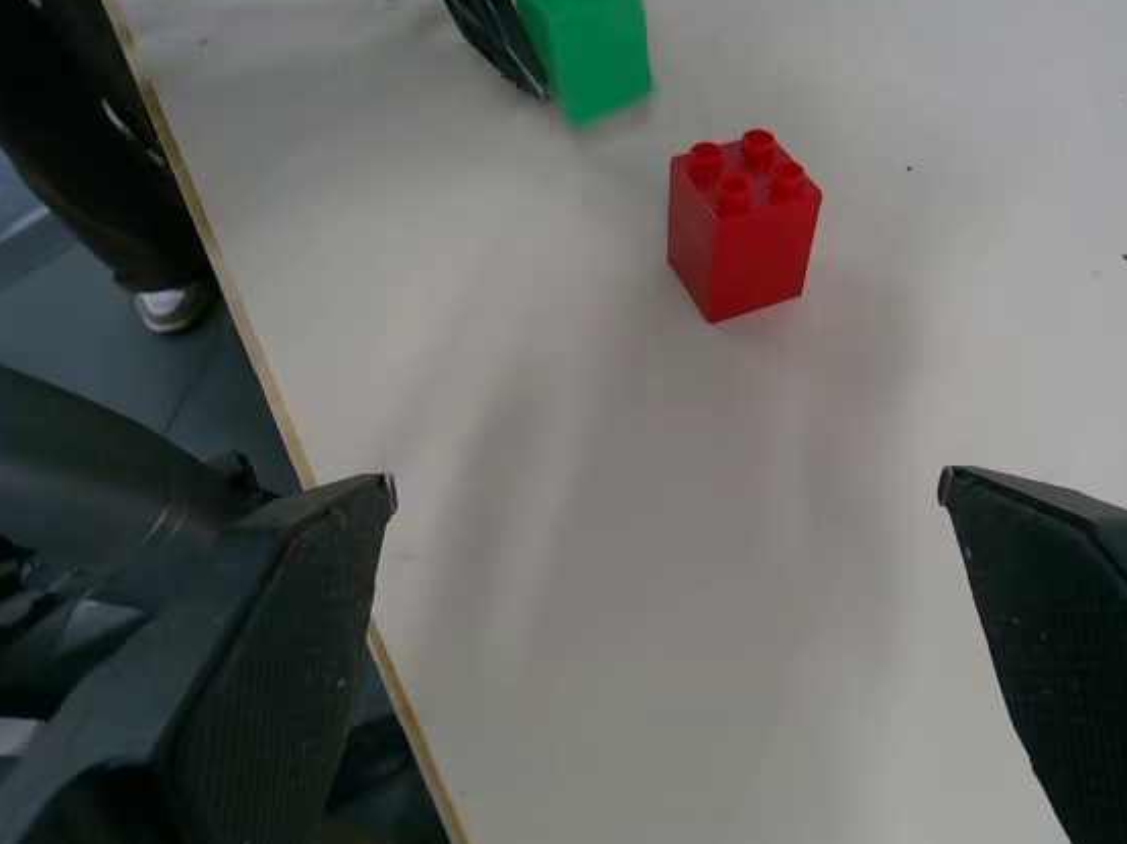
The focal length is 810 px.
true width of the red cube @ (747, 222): 4.2 centimetres
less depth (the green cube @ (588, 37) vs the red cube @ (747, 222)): the red cube
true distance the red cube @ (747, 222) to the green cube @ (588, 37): 10.4 centimetres
